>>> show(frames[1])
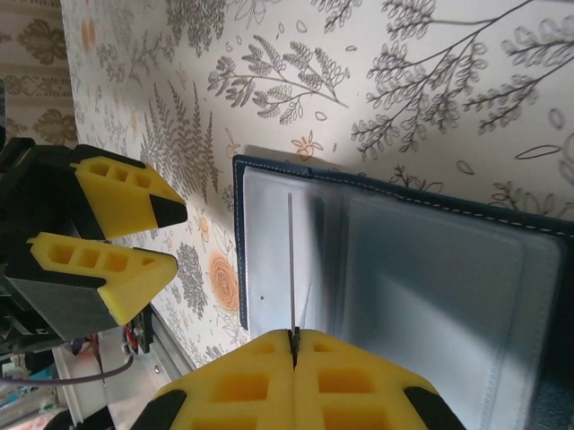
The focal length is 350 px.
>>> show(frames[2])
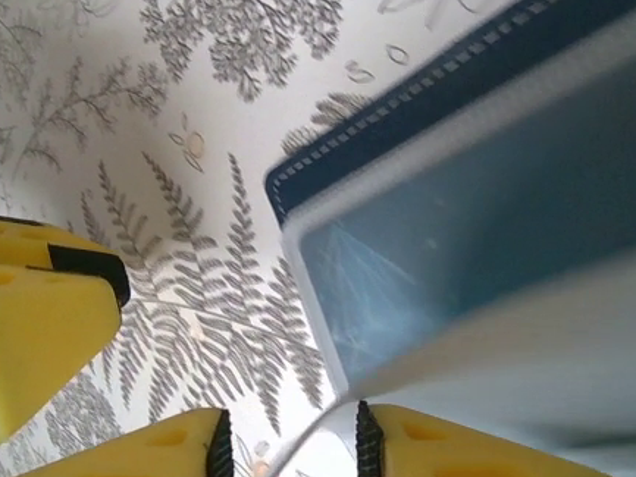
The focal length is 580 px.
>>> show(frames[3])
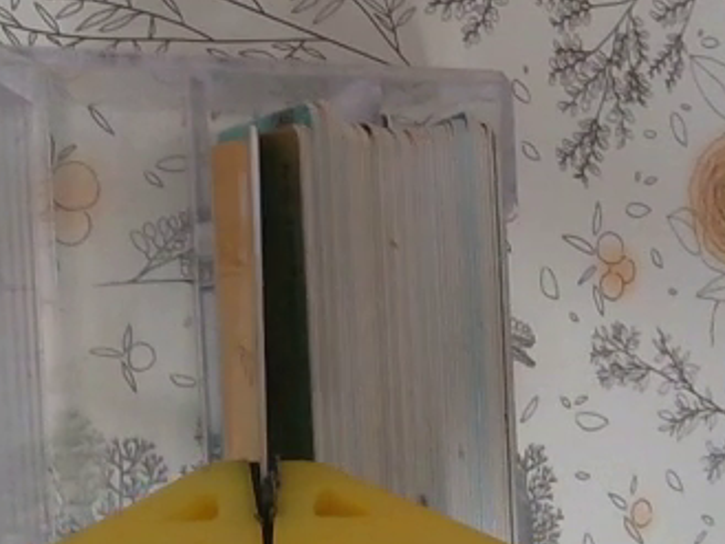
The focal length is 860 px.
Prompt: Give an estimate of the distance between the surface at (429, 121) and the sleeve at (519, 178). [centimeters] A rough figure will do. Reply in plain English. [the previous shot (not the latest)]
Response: A straight line from the surface at (429, 121) to the sleeve at (519, 178) would be 2 centimeters long.

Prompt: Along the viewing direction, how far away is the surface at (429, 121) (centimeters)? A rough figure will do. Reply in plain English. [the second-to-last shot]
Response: The surface at (429, 121) sits 12 centimeters from the camera.

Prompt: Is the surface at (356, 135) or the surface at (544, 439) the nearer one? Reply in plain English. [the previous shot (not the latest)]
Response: Between the surface at (356, 135) and the surface at (544, 439), the one closer to the camera is the surface at (544, 439).

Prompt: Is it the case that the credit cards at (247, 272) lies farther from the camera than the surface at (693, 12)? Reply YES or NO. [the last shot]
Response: NO

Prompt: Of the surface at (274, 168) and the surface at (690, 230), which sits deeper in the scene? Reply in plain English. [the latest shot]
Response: Comparing the surface at (690, 230) and the surface at (274, 168), the more distant object is the surface at (690, 230).

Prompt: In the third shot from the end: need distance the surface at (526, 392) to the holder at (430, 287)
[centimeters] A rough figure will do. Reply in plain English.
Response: The Euclidean distance from the surface at (526, 392) to the holder at (430, 287) measures 3 centimeters.

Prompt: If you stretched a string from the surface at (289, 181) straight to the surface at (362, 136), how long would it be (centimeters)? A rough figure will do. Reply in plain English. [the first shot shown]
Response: Going straight from the surface at (289, 181) to the surface at (362, 136) covers 4 centimeters.

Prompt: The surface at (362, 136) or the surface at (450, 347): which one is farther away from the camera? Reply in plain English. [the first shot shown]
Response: Depth comparison of the surface at (362, 136) and the surface at (450, 347): the farther is the surface at (362, 136).

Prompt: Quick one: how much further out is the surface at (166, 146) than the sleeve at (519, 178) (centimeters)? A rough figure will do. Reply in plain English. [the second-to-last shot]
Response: The distance from the camera to the surface at (166, 146) exceeds that to the sleeve at (519, 178) by 7 centimeters.

